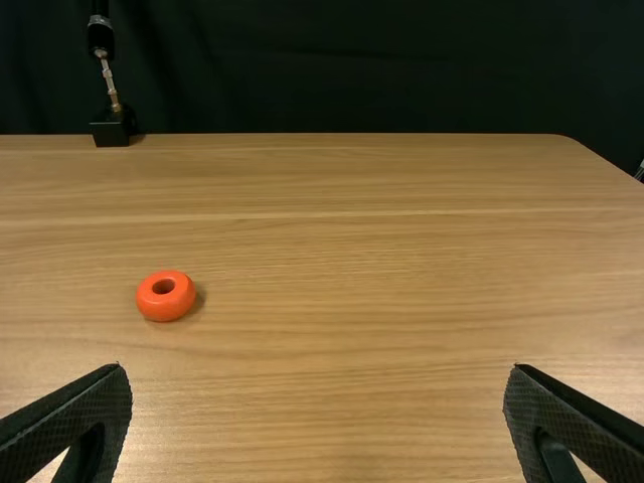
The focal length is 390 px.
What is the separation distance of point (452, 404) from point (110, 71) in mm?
583

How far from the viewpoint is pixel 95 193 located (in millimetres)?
444

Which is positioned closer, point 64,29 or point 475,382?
point 475,382

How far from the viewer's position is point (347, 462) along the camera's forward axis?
0.217m

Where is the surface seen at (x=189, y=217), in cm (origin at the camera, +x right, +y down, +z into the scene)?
(-13.2, -2.7, 40.9)

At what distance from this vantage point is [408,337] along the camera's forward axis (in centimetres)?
29.0

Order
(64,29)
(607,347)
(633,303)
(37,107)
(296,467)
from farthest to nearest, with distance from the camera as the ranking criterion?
1. (37,107)
2. (64,29)
3. (633,303)
4. (607,347)
5. (296,467)

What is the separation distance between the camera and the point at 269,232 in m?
0.391

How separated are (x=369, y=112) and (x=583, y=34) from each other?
1.177 ft

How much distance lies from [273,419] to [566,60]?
2.405 feet

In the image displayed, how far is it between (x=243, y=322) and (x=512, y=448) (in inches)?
7.64

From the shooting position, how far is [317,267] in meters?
0.351

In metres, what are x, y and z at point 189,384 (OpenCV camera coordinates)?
(-0.082, 0.092, 0.253)

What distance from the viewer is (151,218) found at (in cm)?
40.5

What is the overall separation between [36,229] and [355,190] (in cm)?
33.9

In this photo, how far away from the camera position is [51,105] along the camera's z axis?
0.660m

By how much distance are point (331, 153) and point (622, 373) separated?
0.402 metres

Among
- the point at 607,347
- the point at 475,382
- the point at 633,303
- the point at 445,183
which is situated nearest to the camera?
the point at 475,382

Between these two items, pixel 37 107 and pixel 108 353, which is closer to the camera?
pixel 108 353

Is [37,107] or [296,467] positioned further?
[37,107]

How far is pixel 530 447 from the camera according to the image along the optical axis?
8.3 centimetres

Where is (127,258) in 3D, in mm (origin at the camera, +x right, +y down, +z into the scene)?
(-171, 14, 354)

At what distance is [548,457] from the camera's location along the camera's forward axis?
0.262 feet
